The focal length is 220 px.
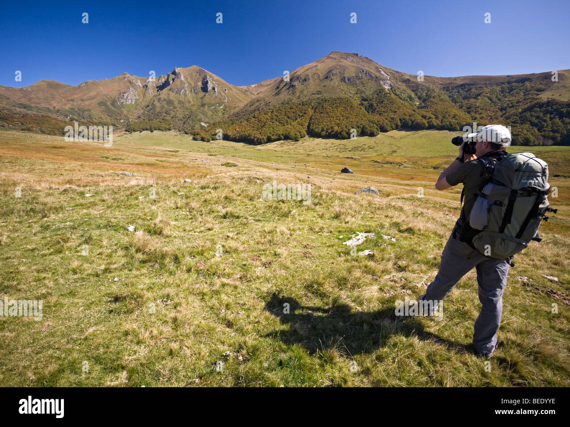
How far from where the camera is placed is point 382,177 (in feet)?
236

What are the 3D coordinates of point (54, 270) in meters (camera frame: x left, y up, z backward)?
(7.14, -1.78, -6.82)

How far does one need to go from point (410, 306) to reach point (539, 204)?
11.5 ft

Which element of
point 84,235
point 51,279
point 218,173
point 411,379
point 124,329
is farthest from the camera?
point 218,173

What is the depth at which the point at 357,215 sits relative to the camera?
13.6 meters

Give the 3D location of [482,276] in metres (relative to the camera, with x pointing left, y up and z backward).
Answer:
(-3.99, -1.28, -4.36)

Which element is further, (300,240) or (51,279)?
(300,240)

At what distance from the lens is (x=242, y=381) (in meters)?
3.74

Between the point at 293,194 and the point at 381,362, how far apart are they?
560 inches

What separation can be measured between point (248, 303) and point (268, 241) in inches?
156

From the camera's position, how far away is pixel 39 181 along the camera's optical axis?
18.3 metres

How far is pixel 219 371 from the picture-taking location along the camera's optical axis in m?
3.94

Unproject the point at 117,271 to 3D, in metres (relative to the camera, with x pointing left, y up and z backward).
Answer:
(5.30, -1.84, -6.95)

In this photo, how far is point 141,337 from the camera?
14.8 feet

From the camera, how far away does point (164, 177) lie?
1026 inches

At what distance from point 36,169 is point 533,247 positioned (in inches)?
1878

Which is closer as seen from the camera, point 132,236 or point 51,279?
point 51,279

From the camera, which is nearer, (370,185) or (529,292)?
(529,292)

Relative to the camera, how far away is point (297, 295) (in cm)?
627

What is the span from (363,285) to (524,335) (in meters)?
3.53

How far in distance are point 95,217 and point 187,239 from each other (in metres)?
5.75

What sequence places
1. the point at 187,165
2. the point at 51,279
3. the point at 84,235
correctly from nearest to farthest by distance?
the point at 51,279
the point at 84,235
the point at 187,165
